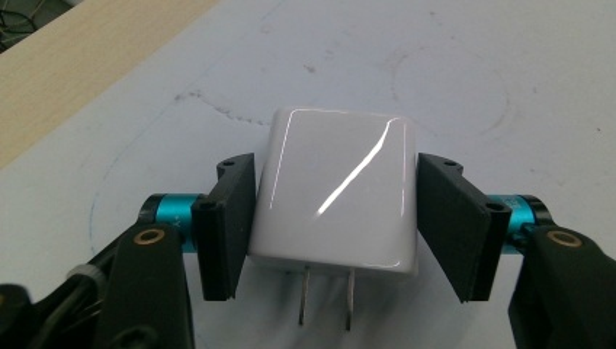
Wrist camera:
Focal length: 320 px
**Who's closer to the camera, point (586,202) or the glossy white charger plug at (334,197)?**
The glossy white charger plug at (334,197).

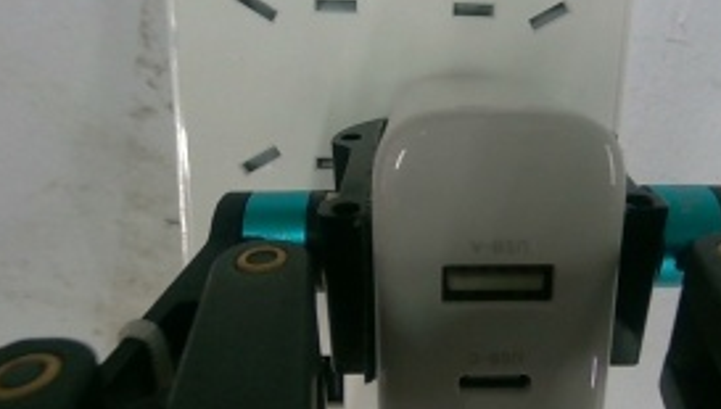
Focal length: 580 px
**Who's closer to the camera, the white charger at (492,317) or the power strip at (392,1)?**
The white charger.

